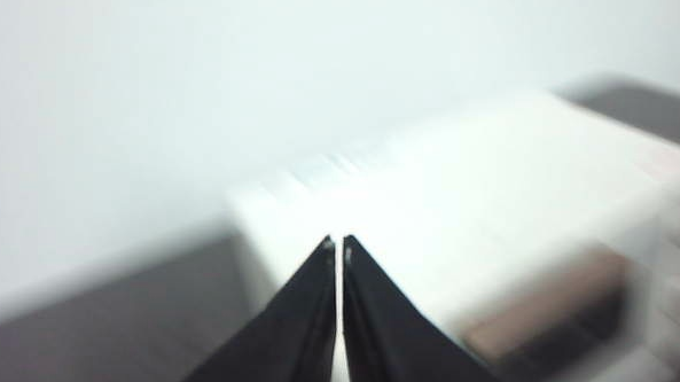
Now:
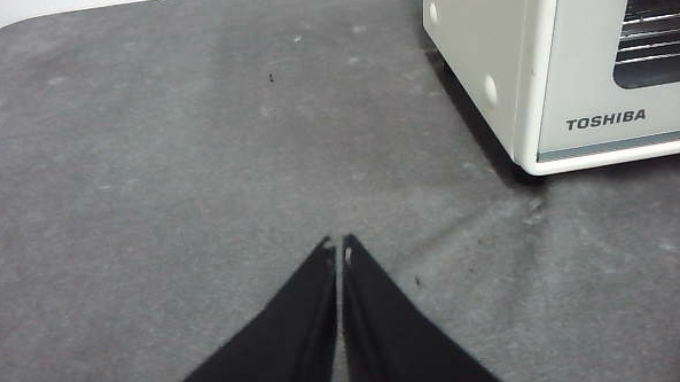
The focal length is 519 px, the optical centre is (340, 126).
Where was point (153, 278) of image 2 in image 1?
out of view
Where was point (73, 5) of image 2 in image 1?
out of view
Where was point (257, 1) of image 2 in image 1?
[102, 301]
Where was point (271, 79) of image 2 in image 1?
out of view
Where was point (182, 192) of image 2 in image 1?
out of view
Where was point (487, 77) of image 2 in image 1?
out of view
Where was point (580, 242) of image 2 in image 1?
out of view
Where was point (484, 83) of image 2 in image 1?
out of view
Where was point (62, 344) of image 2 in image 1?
out of view
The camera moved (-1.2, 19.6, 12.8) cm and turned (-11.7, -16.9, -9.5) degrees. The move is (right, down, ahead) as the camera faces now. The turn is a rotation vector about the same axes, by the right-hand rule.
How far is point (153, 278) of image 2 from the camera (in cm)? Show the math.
Match in image 1: out of view, so can't triangulate
Estimated depth ≈ 28.3 cm
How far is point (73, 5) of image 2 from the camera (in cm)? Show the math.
Match in image 1: out of view, so can't triangulate
Estimated depth ≈ 68.9 cm
